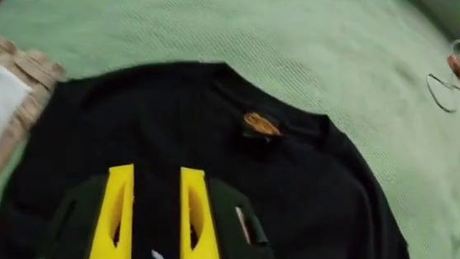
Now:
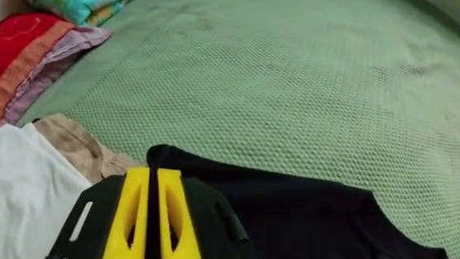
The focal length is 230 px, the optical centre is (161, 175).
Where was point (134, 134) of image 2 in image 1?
[45, 39]
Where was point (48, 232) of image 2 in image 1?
out of view
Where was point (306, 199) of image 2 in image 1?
[170, 63]
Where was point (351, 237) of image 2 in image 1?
[212, 91]
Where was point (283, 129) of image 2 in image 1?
[161, 23]
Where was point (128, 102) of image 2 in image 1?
[44, 18]
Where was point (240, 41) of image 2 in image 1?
out of view
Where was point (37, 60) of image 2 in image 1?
out of view
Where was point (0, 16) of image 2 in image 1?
out of view
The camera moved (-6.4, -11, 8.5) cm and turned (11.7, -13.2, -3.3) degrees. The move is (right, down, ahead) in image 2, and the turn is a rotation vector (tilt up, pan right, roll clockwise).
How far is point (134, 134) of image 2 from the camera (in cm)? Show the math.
Match in image 1: (45, 39)
Lens distortion: too large to triangulate
Depth by eye ≈ 32.1 cm
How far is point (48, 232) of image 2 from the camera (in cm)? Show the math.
Match in image 1: out of view, so can't triangulate
Depth by eye ≈ 24.0 cm
